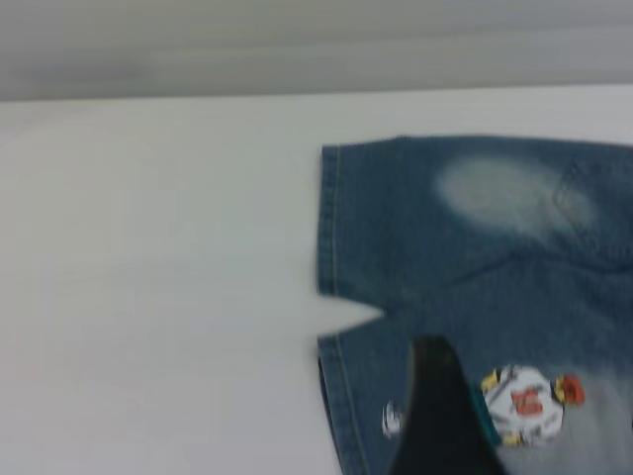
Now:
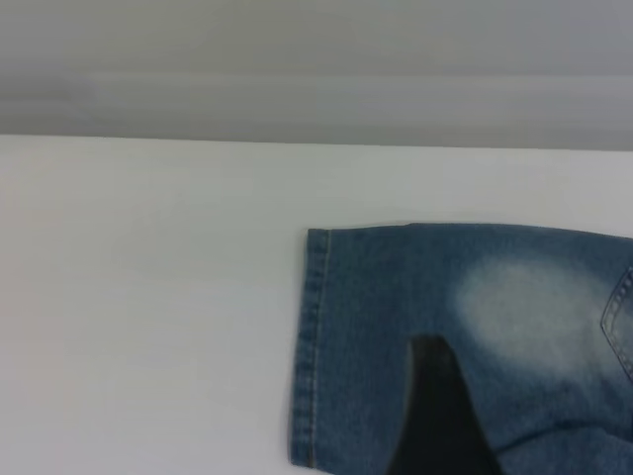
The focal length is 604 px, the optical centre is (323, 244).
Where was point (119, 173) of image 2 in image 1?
[177, 116]
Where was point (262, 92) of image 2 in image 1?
[282, 56]
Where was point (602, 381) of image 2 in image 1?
[555, 234]
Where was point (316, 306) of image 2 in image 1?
[332, 196]
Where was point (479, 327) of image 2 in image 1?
[456, 202]
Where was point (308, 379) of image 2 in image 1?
[328, 241]
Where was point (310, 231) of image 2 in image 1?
[323, 146]
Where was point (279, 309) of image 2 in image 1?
[303, 199]
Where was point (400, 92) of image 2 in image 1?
[388, 50]
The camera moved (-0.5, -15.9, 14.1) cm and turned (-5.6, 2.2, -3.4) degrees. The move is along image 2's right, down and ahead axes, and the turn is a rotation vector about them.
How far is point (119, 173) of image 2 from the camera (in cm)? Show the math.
In image 1: (177, 116)
Lens distortion: small
Corrected for the turn = (177, 116) rotated by (5.6, -2.2, 3.4) degrees = (158, 42)
Disparity in y = 42 − 173 = -131 px
Pixels from centre = 42 − 244 = -202 px
Depth = (focal length × move down − pixels from centre × move ahead) / disparity = (604 × (-15.9) − (-202) × 14.1) / (-131) = (-9603.6 − (-2848.2)) / (-131) = -6755.4 / (-131) = 51.6 cm
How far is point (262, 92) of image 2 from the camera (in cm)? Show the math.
In image 1: (282, 56)
Lens distortion: small
Corrected for the turn = (282, 56) rotated by (5.6, -2.2, 3.4) degrees = (270, -15)
Disparity in y = -15 − 92 = -107 px
Pixels from centre = -15 − 244 = -259 px
Depth = (focal length × move down − pixels from centre × move ahead) / disparity = (604 × (-15.9) − (-259) × 14.1) / (-107) = (-9603.6 − (-3651.9)) / (-107) = -5951.7 / (-107) = 55.6 cm
